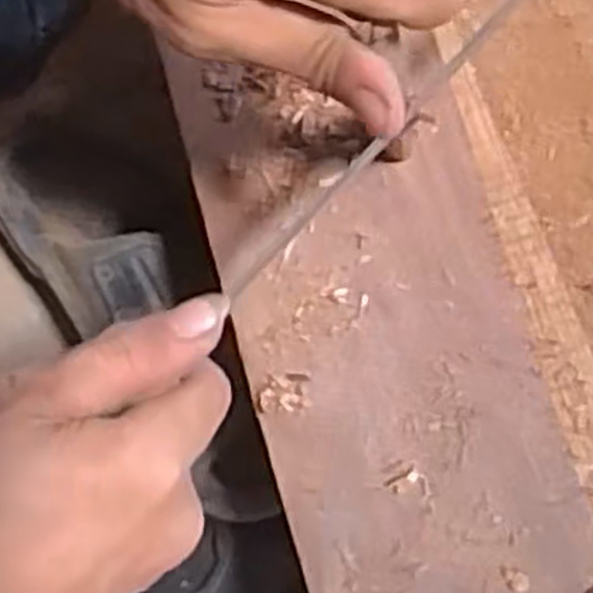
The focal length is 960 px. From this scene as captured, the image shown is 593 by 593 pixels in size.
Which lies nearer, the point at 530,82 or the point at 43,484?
the point at 43,484

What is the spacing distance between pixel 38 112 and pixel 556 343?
35.8 cm

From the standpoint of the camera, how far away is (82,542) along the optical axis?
263mm

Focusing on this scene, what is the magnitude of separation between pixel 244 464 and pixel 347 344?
0.12 m

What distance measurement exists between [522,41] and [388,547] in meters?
0.36

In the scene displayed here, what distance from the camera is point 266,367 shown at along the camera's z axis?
1.269 feet

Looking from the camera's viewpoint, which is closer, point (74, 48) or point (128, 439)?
point (128, 439)

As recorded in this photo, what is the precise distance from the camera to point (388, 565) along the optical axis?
1.232ft

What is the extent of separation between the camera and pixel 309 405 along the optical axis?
1.261 feet

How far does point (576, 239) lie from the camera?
584 millimetres

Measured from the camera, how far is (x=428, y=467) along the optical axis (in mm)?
379

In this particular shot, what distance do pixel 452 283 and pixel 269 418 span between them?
0.300 ft

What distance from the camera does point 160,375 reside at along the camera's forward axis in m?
0.28

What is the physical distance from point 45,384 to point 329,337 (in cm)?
14.6

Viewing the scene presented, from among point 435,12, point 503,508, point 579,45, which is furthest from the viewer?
point 579,45

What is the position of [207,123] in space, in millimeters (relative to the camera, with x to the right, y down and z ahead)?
(-38, -73, 403)

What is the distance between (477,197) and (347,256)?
0.06m

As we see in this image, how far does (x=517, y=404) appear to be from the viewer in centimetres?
38.0

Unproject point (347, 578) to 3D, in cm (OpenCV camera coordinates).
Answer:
(2.0, 11.0, 37.8)

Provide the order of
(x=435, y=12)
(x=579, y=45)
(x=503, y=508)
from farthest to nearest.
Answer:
(x=579, y=45) > (x=503, y=508) > (x=435, y=12)

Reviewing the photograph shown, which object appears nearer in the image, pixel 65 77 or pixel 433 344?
pixel 433 344

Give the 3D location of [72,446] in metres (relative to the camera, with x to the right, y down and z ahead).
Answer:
(-0.060, 0.040, 0.264)

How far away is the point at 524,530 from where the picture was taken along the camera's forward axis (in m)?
0.37
